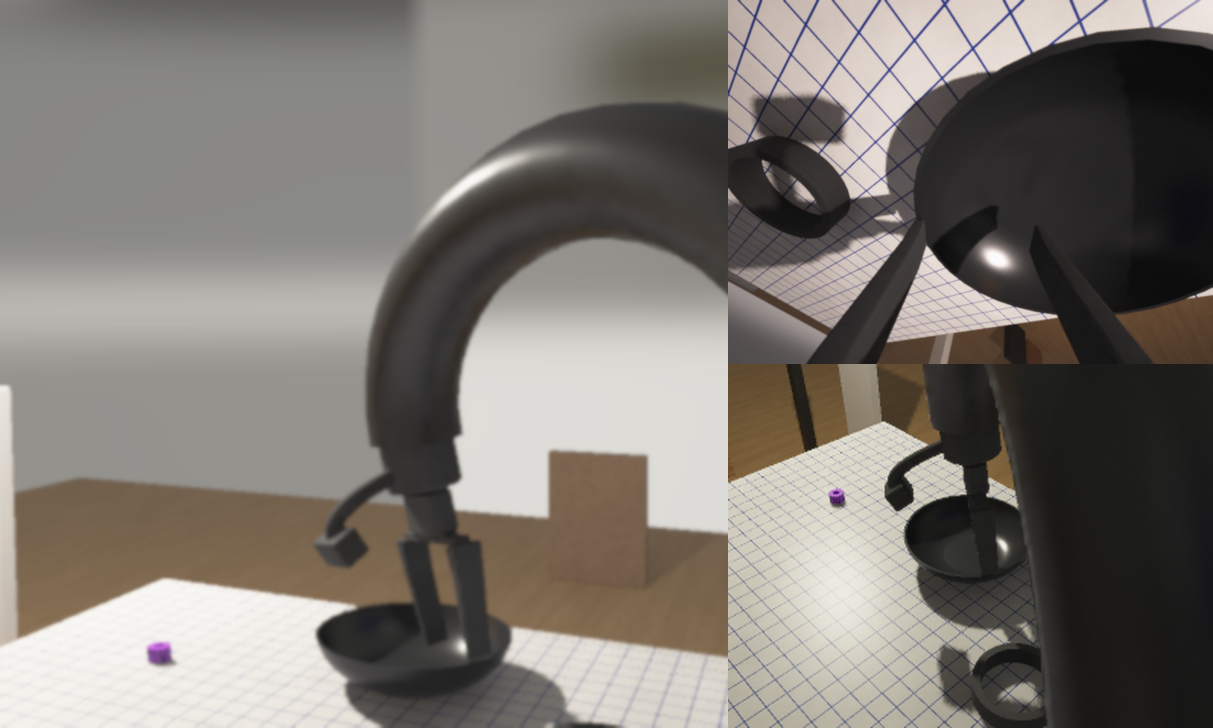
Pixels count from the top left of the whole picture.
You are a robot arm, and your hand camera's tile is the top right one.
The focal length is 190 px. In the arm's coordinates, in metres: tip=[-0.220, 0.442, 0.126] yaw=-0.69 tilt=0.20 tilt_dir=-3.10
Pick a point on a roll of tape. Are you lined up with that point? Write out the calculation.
Roll of tape: at (771, 202)
Spot straight below the gripper: (984, 203)
Error right in the image ≈ -0.201 m
Error up in the image ≈ -0.031 m
Image right, in the arm's axes = (cos(yaw), sin(yaw)) = (cos(-0.69), sin(-0.69)) = (0.771, -0.637)
Image up, in the arm's axes = (-sin(yaw), cos(yaw)) = (0.637, 0.771)
Move = error right * image right + error up * image up = -0.201 * (0.771, -0.637) + (-0.031) * (0.637, 0.771) = (-0.175, 0.104) m
Goal = tip + move = (-0.220, 0.442) + (-0.175, 0.104) = (-0.395, 0.546) m
Distance to move = sqrt((-0.175)^2 + 0.104^2) = 0.204 m
Lined up (within 0.02 m)? 0.204 >= 0.02, so no
